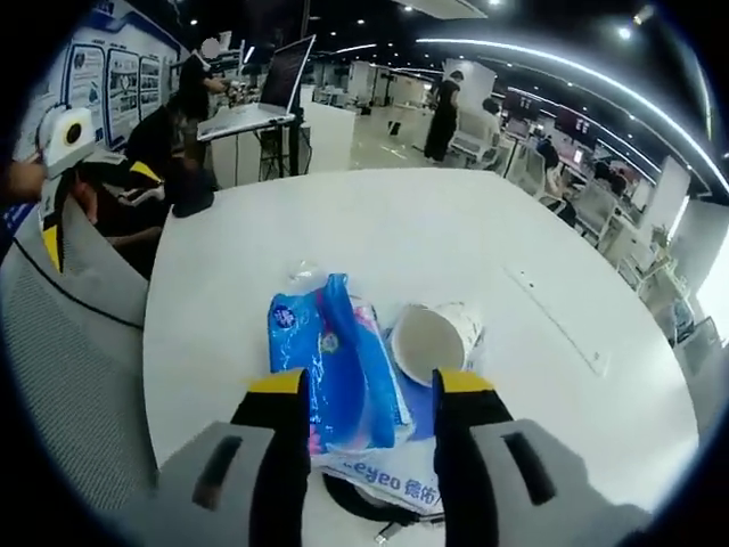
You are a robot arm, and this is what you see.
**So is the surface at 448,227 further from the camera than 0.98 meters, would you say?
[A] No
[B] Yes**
[A] No

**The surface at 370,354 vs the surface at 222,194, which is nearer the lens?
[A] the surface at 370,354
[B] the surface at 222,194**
[A] the surface at 370,354

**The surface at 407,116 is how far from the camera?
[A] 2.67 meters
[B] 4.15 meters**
[B] 4.15 meters

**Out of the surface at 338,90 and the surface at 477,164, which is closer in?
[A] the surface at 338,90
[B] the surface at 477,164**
[B] the surface at 477,164

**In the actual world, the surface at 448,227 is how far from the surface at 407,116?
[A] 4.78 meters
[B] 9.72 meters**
[A] 4.78 meters

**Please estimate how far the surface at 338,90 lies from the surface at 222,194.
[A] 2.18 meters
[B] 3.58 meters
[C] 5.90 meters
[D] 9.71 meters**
[C] 5.90 meters

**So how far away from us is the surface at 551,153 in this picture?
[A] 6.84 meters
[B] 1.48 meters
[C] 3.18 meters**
[B] 1.48 meters

